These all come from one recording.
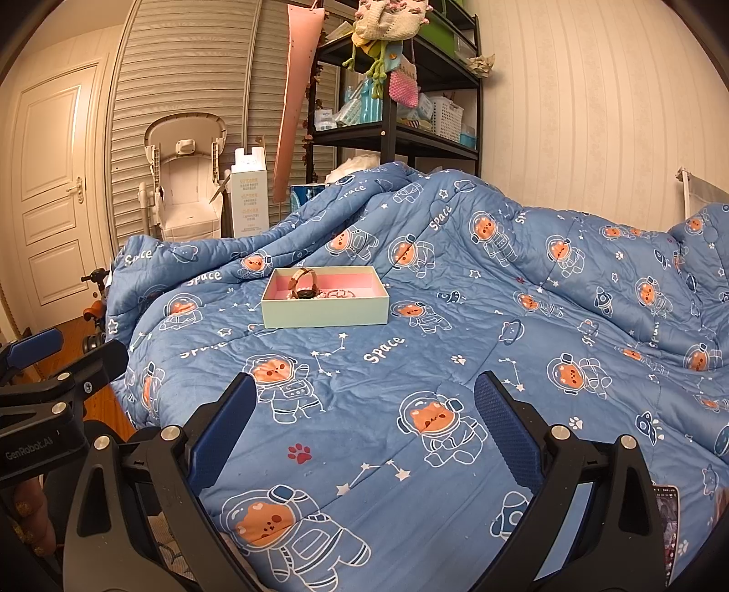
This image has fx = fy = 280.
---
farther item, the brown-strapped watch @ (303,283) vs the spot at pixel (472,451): The brown-strapped watch @ (303,283)
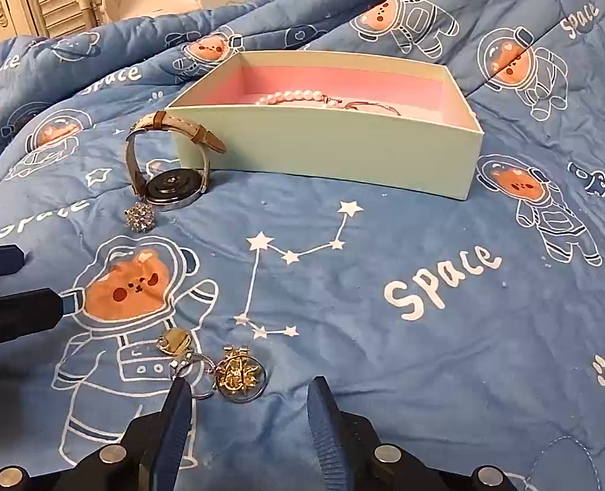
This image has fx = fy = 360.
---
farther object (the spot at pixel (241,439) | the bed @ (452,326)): The bed @ (452,326)
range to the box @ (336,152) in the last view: 21 centimeters
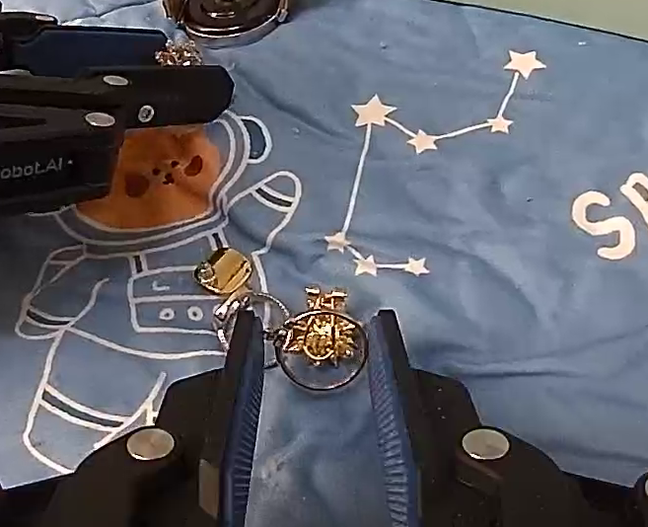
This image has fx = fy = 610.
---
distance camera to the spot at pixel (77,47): 18 centimeters
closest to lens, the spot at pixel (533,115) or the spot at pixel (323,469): The spot at pixel (323,469)
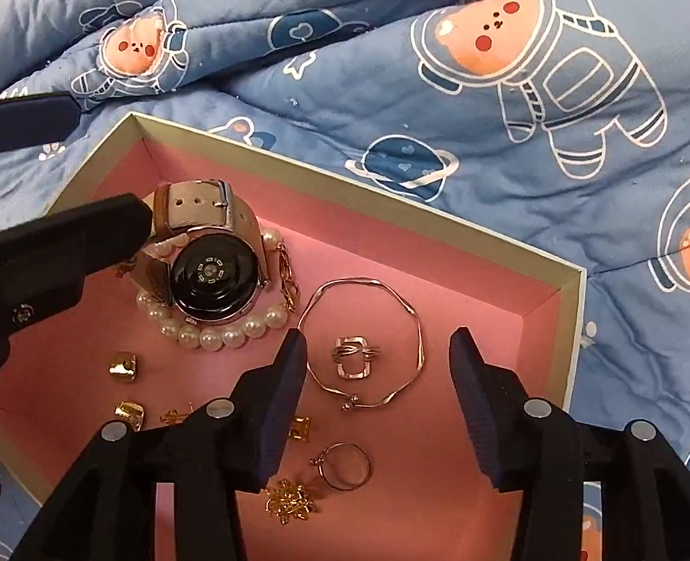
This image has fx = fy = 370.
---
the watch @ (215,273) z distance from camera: 14 centimeters
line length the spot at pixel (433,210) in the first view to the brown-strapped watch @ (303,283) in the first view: 32 centimeters
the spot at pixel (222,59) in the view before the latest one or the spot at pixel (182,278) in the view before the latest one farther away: The spot at pixel (222,59) in the view before the latest one
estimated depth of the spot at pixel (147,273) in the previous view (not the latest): 16 centimeters
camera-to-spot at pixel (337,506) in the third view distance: 12 centimeters
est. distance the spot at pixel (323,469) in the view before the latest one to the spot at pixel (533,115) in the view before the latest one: 12 centimeters
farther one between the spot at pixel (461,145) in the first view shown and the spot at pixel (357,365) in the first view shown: The spot at pixel (461,145) in the first view shown
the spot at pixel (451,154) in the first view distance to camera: 126 centimeters
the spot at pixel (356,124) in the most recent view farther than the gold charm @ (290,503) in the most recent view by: 6 centimeters
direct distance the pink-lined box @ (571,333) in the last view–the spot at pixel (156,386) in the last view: 16 centimeters
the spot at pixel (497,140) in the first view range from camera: 124 centimeters
